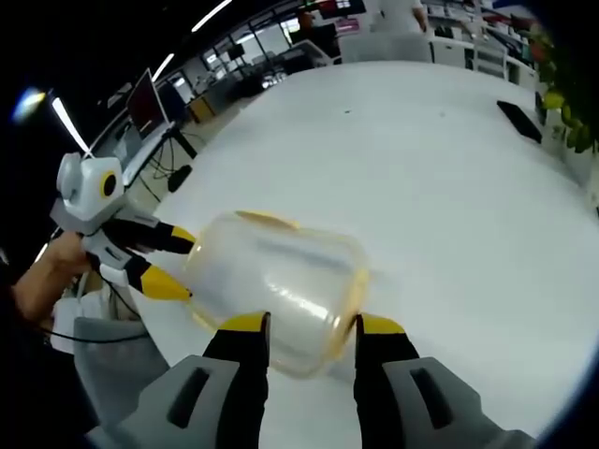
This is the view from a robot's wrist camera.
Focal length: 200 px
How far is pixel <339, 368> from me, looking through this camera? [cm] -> 14.9 centimeters
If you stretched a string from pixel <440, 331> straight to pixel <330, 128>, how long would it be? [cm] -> 37.5 centimeters
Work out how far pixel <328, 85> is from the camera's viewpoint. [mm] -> 532 millimeters
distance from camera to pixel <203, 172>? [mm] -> 461 millimeters
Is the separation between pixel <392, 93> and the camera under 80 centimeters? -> yes
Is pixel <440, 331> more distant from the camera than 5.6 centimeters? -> yes
